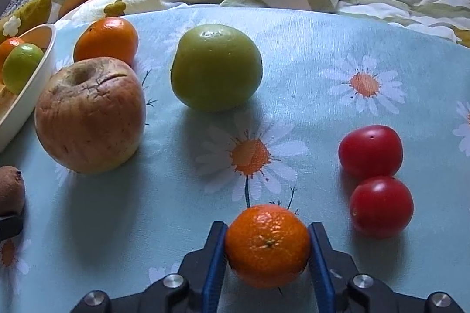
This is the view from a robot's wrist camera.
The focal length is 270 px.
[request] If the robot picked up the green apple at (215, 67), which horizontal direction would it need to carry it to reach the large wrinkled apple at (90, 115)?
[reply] left
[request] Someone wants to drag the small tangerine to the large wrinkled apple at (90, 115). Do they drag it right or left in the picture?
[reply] left
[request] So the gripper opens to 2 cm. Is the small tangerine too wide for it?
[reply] yes
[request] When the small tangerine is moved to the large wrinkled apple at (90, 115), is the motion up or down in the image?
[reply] up
